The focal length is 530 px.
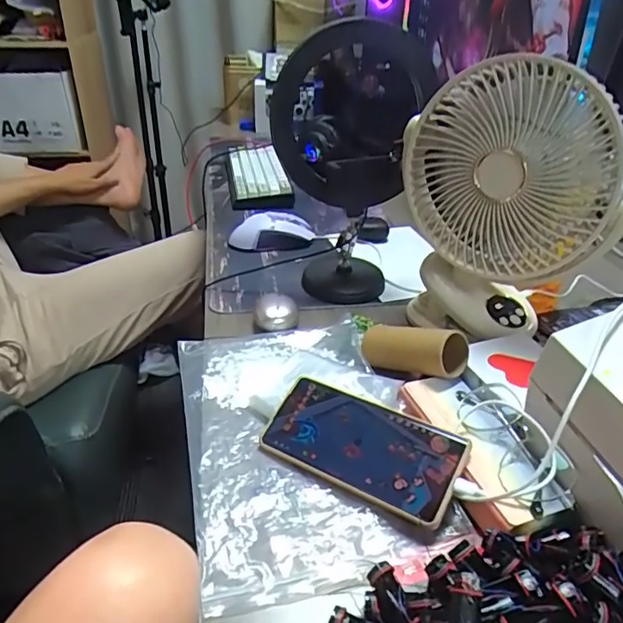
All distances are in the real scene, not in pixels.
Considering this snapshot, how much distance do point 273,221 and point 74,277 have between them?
0.542 metres

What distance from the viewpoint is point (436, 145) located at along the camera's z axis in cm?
54.0

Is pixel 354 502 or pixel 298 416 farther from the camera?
pixel 298 416

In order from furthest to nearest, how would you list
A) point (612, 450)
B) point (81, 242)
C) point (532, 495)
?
point (81, 242) > point (532, 495) > point (612, 450)

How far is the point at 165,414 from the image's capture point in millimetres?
1729

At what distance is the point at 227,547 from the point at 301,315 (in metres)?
0.311

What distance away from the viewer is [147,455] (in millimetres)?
1425

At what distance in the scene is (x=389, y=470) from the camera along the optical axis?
405 millimetres

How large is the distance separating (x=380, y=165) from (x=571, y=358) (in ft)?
1.035

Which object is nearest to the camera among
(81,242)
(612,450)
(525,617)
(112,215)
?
(525,617)

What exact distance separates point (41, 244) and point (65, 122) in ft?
2.086

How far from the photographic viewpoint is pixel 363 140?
1.089m

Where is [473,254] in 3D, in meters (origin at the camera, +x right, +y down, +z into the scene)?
(0.170, -0.059, 0.556)

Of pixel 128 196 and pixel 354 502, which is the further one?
pixel 128 196

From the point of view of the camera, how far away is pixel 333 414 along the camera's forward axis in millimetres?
449

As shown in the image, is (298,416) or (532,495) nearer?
(532,495)

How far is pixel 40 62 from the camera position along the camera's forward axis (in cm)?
154.4

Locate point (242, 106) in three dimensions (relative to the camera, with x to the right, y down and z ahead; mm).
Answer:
(-186, -553, 1452)

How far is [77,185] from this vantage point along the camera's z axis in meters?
1.315

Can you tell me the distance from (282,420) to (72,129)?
1.716m

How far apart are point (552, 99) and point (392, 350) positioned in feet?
0.847

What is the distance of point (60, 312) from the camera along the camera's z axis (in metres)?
1.048

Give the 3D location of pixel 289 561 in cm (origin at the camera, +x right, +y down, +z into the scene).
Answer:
(-1.6, 17.4, 36.1)
